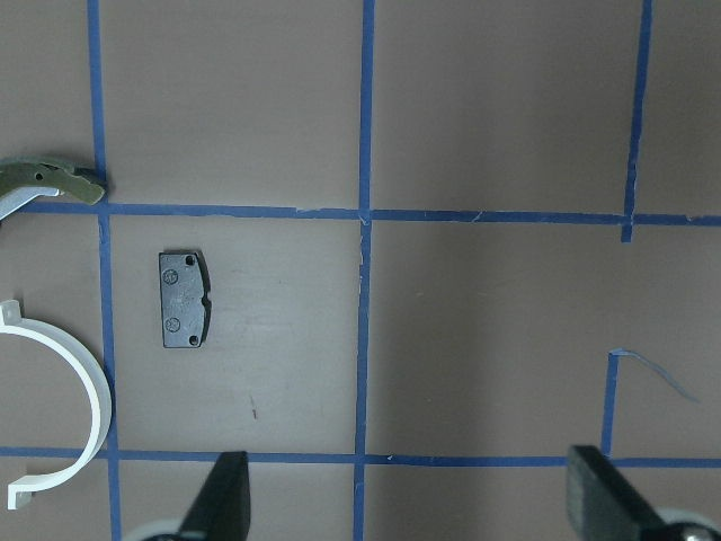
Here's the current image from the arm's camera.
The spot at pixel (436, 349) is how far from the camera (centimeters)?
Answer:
49.8 centimeters.
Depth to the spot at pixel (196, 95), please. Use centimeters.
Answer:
46.2 centimeters.
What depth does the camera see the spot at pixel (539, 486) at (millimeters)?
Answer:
519 millimeters.
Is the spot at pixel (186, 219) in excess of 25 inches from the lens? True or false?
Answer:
False.
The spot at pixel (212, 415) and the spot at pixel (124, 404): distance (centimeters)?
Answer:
8.5 centimeters.
